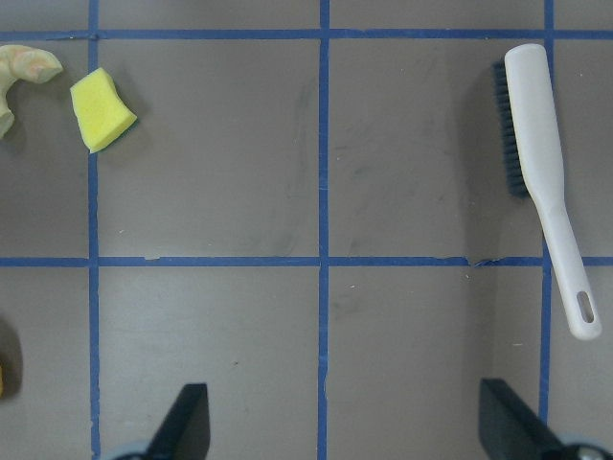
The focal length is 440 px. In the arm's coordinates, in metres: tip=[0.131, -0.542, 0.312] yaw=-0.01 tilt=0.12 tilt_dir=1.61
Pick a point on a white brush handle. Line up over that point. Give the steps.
White brush handle: pixel (531, 95)
Going straight down, the gripper lands at: (323, 293)
Error right in the picture ~ 0.196 m
Error up in the picture ~ 0.190 m
Picture right, in the arm's axes = (cos(yaw), sin(yaw)) = (cos(-0.01), sin(-0.01)) = (1.000, -0.010)
Picture up, in the arm's axes = (-sin(yaw), cos(yaw)) = (0.010, 1.000)
Move = error right * picture right + error up * picture up = 0.196 * (1.000, -0.010) + 0.190 * (0.010, 1.000) = (0.198, 0.188) m
Target = tip + move = (0.131, -0.542) + (0.198, 0.188) = (0.329, -0.354) m
Distance to move = sqrt(0.198**2 + 0.188**2) = 0.273 m
Lined up before the move (within 0.02 m)? 0.273 >= 0.02, so no
